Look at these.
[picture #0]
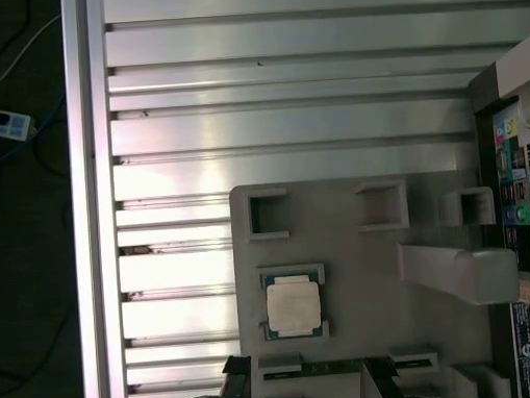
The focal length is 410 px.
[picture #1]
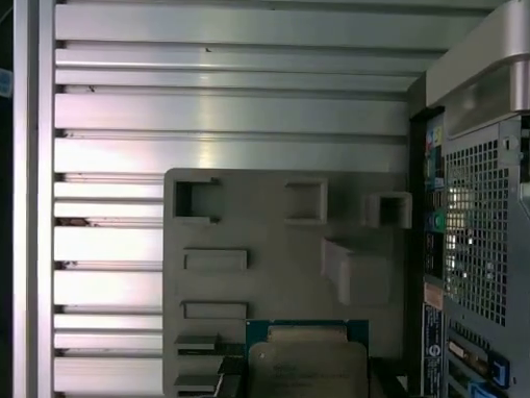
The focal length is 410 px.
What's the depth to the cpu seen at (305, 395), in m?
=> 0.138 metres
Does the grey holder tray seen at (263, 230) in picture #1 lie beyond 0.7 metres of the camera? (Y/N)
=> N
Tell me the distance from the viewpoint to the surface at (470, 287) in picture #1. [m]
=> 0.268 metres
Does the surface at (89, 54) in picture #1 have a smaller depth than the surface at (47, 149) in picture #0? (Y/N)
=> Y
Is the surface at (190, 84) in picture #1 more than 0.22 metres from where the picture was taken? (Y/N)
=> Y
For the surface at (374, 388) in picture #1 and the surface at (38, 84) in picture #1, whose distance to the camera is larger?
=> The surface at (38, 84) in picture #1
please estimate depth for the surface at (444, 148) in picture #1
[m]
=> 0.316 metres
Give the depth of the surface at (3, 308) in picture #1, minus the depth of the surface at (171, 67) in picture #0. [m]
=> 0.816 metres
